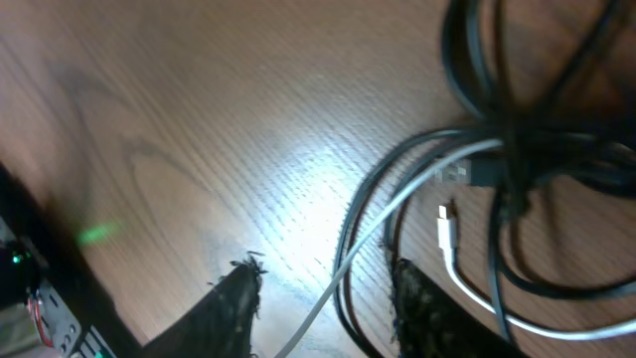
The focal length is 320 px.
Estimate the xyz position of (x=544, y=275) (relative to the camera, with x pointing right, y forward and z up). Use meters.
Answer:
(0.114, 0.159, -0.049)

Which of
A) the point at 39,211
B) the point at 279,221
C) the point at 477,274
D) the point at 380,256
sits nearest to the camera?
the point at 477,274

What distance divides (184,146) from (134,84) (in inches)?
2.71

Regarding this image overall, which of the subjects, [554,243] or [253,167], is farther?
[253,167]

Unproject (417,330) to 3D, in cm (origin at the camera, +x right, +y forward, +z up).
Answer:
(2.5, 7.8, -3.7)

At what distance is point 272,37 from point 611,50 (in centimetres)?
16.6

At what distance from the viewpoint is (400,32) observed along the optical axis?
166mm

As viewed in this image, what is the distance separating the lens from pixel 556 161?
125 mm

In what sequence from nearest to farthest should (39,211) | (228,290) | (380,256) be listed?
(228,290) < (380,256) < (39,211)

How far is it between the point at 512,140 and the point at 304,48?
0.12m

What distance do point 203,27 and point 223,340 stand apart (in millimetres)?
210

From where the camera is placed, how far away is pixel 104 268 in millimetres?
324

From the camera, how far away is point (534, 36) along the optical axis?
14.3 cm

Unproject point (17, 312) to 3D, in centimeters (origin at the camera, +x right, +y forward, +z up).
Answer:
(-30.4, 32.7, -13.8)

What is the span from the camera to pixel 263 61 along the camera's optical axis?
20.3cm

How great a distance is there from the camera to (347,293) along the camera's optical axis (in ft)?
0.68

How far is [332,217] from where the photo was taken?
0.666 feet

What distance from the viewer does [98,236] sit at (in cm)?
31.8

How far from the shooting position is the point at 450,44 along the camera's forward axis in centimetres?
15.6

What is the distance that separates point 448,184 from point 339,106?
7.4cm

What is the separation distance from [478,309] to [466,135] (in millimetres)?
98

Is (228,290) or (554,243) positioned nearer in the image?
(228,290)

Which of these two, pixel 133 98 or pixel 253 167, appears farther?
pixel 133 98
